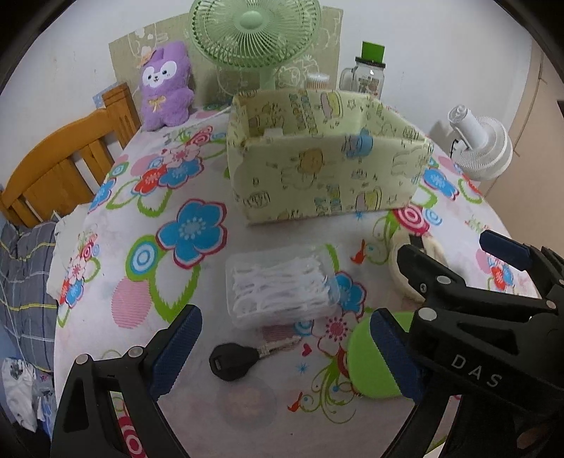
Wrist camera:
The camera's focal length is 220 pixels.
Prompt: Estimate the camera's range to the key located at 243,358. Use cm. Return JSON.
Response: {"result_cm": 15}

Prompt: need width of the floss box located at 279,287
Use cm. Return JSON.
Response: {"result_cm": 9}

